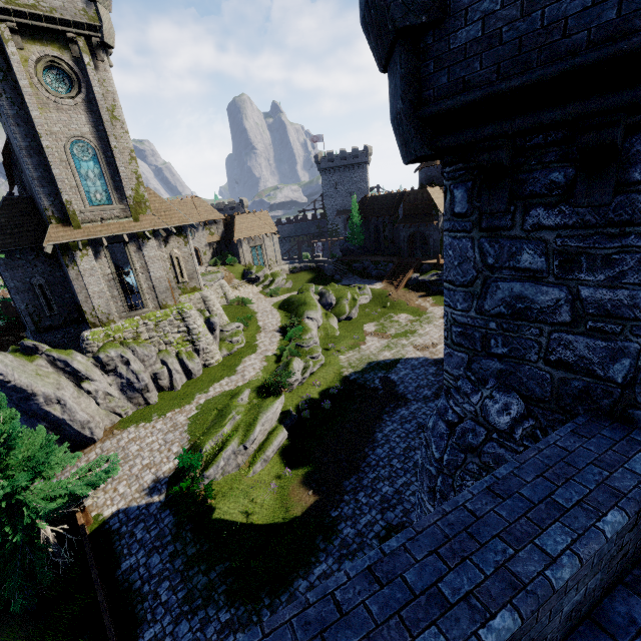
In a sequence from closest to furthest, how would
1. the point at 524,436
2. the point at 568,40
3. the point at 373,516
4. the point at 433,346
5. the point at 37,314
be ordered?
the point at 568,40
the point at 524,436
the point at 373,516
the point at 37,314
the point at 433,346

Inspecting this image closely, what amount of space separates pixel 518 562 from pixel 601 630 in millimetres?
1321

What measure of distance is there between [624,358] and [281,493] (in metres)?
16.0

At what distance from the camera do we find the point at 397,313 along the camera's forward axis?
3681 centimetres

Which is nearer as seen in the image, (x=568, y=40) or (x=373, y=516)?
(x=568, y=40)

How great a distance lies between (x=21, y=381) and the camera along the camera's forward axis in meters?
17.2

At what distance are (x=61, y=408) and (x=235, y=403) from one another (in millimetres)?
9427

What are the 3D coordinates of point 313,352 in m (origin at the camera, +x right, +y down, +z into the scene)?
(-0.54, 2.59, 26.34)

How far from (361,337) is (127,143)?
24.0 metres

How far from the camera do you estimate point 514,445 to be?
15.9 feet

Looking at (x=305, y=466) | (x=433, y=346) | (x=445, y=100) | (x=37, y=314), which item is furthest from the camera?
(x=433, y=346)

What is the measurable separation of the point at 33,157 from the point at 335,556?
25726 millimetres

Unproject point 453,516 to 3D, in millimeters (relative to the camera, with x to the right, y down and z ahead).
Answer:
(1301, 1920, 3143)

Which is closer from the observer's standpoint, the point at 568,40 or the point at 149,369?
the point at 568,40

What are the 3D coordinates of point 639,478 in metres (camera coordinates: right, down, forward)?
(3.25, 1.61, 3.26)

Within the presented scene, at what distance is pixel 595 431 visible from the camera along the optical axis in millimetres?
3916

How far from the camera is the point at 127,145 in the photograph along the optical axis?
68.6 ft

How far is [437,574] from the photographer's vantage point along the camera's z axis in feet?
8.82

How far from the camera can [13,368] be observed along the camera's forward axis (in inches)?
676

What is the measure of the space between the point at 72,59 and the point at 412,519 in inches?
1188

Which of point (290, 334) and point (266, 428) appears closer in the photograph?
point (266, 428)

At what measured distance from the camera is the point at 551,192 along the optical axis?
3.79 meters

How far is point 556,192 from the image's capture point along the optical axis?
376cm
